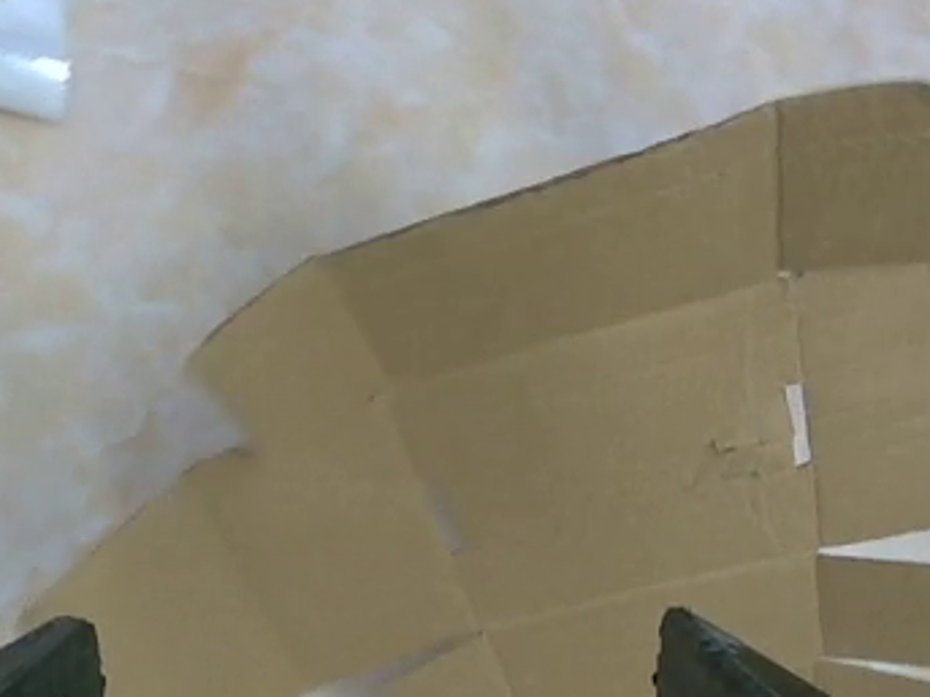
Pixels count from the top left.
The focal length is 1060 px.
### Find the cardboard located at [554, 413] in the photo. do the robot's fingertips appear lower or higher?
Lower.

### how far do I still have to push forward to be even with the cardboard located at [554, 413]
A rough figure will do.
5in.

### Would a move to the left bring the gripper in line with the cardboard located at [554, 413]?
No.

